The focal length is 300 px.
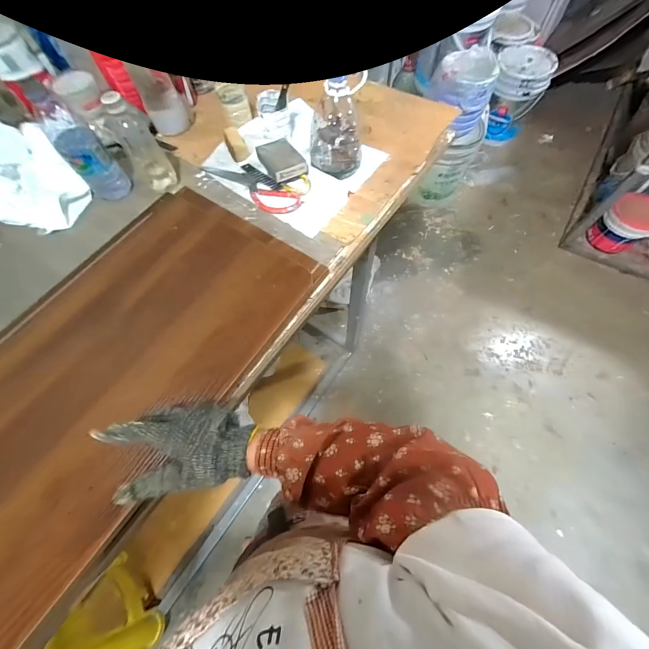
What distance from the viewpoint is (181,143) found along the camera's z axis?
2.144ft

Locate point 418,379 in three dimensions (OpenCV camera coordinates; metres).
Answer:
(0.403, 0.238, 1.271)

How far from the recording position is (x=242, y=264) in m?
0.484

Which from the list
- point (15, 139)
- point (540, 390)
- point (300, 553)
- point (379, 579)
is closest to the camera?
point (379, 579)

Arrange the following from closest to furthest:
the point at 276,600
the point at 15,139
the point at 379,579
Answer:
the point at 379,579 < the point at 276,600 < the point at 15,139

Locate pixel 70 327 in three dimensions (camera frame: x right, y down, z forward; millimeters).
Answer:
(-384, 5, 446)

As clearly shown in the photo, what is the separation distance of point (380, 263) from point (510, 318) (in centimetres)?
64.3

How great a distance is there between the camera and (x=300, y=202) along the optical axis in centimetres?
56.6

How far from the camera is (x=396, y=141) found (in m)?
0.626

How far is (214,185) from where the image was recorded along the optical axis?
1.951 ft

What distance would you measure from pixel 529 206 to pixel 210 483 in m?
1.928

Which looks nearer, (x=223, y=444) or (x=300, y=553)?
(x=300, y=553)

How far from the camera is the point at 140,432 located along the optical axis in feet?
0.991

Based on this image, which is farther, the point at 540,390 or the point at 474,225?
the point at 474,225

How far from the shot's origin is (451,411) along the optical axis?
1238mm

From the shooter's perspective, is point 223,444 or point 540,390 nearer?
point 223,444

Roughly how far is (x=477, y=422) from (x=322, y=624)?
4.090 feet

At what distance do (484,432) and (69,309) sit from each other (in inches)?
53.68

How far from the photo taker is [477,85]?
111.0 cm

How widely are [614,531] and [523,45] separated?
215.9 cm

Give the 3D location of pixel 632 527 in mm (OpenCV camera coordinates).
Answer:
(1057, 696, 1018)

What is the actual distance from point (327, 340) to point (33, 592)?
3.556 feet

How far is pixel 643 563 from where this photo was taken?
974mm
